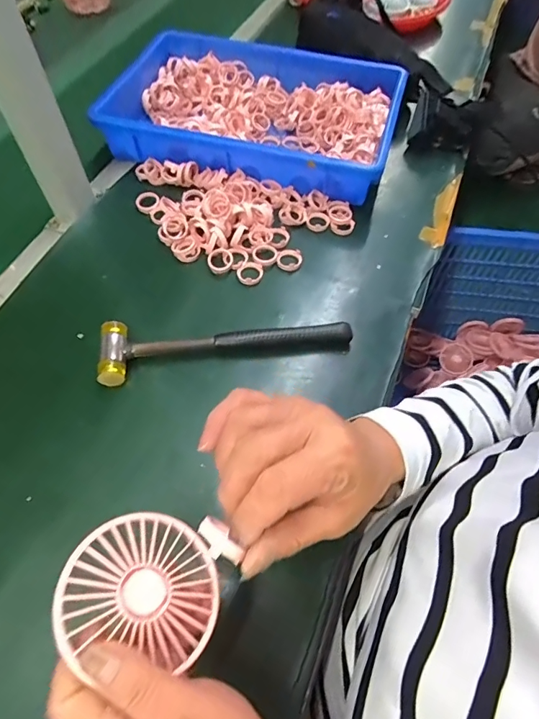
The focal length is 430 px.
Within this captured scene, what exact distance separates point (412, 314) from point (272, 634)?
323mm

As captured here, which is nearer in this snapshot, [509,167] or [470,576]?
[470,576]

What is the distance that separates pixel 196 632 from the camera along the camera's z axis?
0.242 m

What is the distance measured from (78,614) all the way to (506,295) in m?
1.227

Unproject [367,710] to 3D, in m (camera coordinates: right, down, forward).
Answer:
(0.054, 0.192, 0.238)

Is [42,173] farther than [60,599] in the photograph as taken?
Yes

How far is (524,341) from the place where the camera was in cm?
120.6

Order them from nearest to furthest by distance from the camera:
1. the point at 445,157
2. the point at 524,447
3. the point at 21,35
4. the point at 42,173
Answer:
1. the point at 524,447
2. the point at 21,35
3. the point at 42,173
4. the point at 445,157

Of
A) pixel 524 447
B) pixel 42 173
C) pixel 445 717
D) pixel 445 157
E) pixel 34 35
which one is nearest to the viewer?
pixel 445 717

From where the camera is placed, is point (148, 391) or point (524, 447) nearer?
point (524, 447)

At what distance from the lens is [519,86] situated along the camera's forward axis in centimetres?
136.7

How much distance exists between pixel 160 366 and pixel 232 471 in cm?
21.6

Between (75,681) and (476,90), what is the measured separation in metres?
0.846

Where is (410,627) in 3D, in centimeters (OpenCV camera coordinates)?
(7.9, 15.0, 24.3)

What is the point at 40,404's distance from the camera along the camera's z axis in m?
0.406

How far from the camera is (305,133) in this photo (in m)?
0.581

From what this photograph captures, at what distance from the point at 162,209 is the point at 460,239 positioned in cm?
77.0

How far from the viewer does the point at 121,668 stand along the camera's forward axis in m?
0.208

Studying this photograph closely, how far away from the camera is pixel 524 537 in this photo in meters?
0.219

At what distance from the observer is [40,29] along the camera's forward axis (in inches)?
31.09

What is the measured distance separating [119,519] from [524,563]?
0.220 metres

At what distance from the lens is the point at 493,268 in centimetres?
108.8

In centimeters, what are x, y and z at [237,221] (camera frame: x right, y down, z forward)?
(-3.7, -16.3, 51.0)
